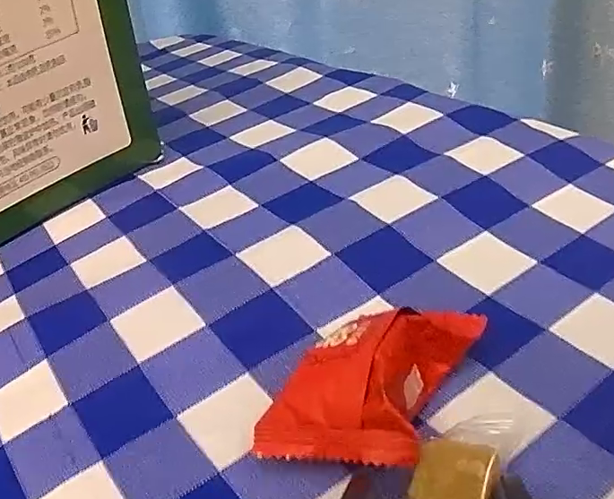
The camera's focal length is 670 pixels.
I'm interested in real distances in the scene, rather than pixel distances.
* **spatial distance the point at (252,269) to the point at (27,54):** 15 cm
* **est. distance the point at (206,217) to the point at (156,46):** 34 cm
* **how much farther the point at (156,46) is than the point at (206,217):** 28 cm
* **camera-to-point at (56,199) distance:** 32 cm
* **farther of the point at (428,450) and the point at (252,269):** the point at (252,269)
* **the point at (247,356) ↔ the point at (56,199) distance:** 16 cm
